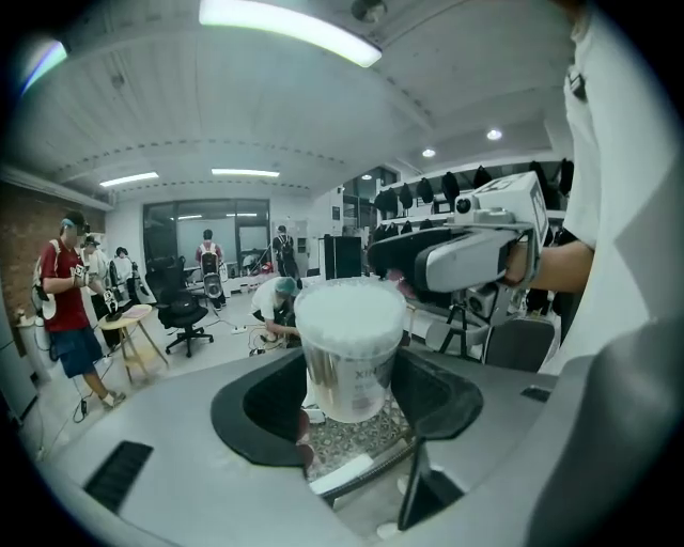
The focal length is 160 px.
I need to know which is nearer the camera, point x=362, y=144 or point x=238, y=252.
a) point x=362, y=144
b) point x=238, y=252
a)
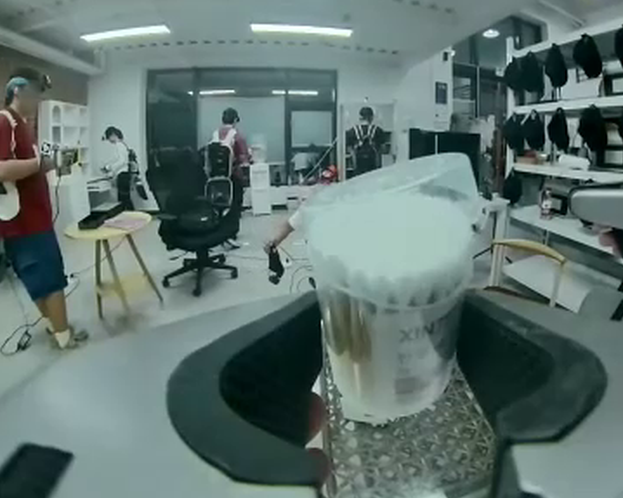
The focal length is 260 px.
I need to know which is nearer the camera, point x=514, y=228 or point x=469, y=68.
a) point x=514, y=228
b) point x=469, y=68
a)
